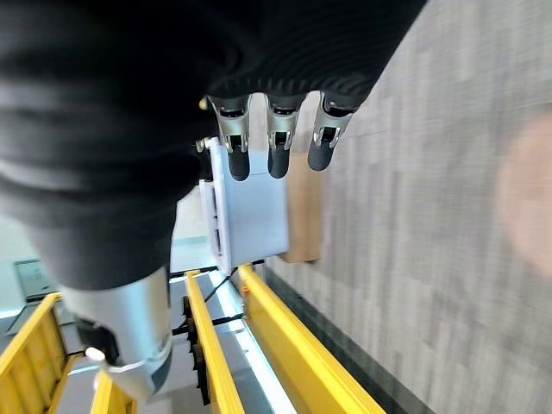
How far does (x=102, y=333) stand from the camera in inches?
2.69

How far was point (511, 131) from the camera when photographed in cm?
45.2

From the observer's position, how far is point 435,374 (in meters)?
0.65

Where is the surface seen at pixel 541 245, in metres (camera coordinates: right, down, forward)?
(0.454, 0.041, 0.440)

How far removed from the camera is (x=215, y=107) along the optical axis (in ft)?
0.41

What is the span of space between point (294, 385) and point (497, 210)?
0.98 metres

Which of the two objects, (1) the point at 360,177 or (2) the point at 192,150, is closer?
(2) the point at 192,150

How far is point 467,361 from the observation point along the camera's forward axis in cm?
58.0

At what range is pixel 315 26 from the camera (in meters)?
0.06

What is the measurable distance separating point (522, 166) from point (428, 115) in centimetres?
20.0

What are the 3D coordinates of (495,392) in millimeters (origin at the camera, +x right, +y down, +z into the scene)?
(462, 342, 535)

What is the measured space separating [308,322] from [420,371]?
1.707 feet

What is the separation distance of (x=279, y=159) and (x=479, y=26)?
0.55 meters

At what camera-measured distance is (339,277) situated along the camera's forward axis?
0.92 m

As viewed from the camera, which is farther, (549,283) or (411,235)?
(411,235)

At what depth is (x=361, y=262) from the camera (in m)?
0.82

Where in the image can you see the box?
(250, 211)

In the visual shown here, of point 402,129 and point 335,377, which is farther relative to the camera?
point 335,377
